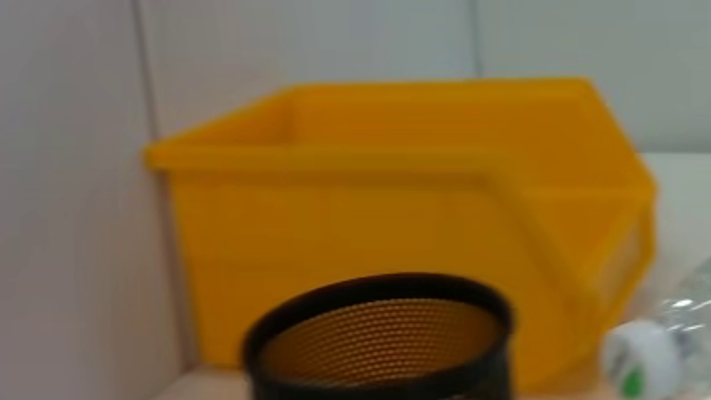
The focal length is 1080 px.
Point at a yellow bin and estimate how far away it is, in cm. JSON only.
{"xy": [411, 187], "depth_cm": 47.6}
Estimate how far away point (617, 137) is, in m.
0.572
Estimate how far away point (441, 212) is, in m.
0.473
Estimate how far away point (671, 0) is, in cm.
84.3
